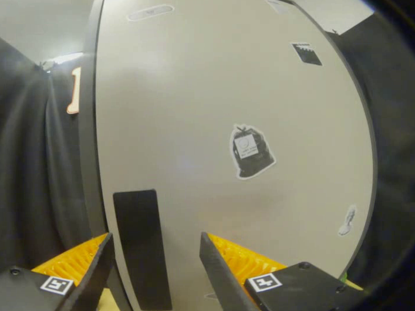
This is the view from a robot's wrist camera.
Measure the point at (10, 193) to the point at (59, 57), straight line. Give it in mm. -> 849 mm.
What is the distance between the camera and the point at (11, 160)? Give it in mm. -> 414 mm.
What's the distance from my viewpoint to the point at (10, 193)? Give it in mm. -> 384 mm.
From the viewpoint of this shot, is the point at (45, 178) under 1100 mm away? -> Yes.
What distance is the point at (31, 208) from the camera at? Give it in mm. -> 466 mm.
What depth does the camera see the point at (59, 57) at? Give it in mm. -> 681 mm.
Measure how far the point at (65, 139) and the point at (11, 160) are from each other. Give it in mm. -> 254 mm.
